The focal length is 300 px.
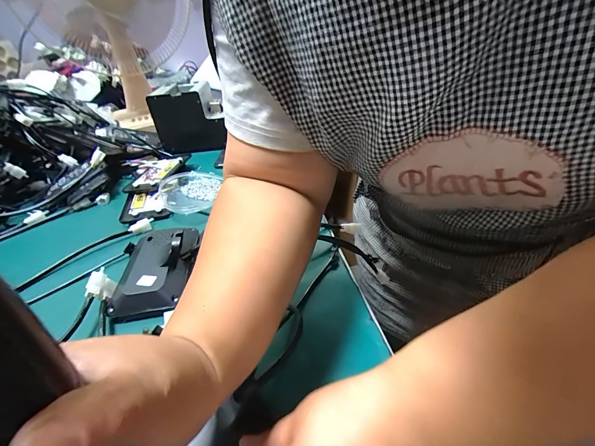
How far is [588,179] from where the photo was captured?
191 mm

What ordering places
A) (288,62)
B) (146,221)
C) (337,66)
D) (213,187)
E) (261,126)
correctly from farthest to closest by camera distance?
1. (213,187)
2. (146,221)
3. (261,126)
4. (288,62)
5. (337,66)

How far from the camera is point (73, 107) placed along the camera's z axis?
774 mm

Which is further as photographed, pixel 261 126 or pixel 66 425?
pixel 261 126

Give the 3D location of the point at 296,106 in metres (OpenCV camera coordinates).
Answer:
(0.000, -0.094, 0.246)

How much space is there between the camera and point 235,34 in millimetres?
222

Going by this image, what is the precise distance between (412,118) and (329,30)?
0.075 meters

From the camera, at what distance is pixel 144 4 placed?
1.010 metres

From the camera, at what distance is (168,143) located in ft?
2.570

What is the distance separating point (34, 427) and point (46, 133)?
785 mm

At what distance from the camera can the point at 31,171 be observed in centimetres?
66.3

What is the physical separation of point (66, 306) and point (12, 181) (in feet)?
1.274

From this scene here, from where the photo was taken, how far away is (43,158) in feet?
2.272

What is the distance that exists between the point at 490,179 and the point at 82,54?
1200 millimetres

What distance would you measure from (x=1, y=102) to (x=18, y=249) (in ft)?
1.097

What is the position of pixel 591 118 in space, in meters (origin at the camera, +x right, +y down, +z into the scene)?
(0.158, -0.056, 0.164)

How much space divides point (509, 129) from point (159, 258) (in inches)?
15.89

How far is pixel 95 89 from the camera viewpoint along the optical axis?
1030 mm

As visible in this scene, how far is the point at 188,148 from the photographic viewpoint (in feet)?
2.749

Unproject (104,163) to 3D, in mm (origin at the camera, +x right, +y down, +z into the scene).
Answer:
(-410, -127, 649)

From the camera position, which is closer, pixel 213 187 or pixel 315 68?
pixel 315 68

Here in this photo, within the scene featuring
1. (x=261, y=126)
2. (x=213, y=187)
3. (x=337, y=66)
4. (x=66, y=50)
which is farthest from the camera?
(x=66, y=50)

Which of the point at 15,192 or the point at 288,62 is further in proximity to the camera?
the point at 15,192
